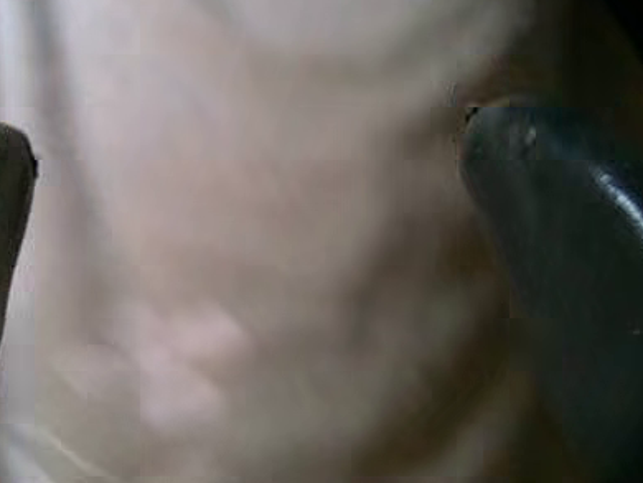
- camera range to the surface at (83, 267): 18.6 cm
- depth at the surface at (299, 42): 24.3 cm
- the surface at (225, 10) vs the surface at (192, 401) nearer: The surface at (192, 401)
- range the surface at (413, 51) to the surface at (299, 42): 4.1 cm
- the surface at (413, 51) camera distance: 23.5 cm
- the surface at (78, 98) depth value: 23.7 cm
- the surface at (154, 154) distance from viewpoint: 21.4 cm
